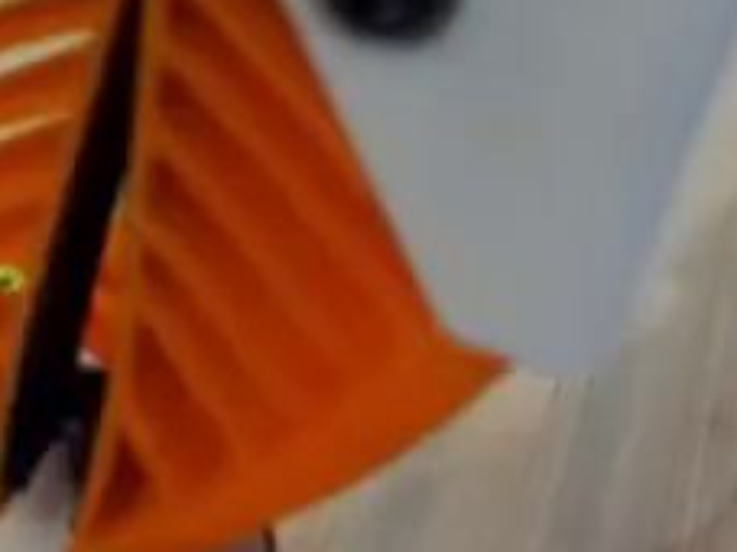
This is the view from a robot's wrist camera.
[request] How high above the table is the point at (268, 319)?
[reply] 21.3 centimetres
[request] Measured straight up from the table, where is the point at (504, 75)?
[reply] 24.3 centimetres
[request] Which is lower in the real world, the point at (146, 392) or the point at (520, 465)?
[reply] the point at (520, 465)
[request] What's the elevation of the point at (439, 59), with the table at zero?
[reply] 24.3 centimetres
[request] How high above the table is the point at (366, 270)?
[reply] 22.2 centimetres
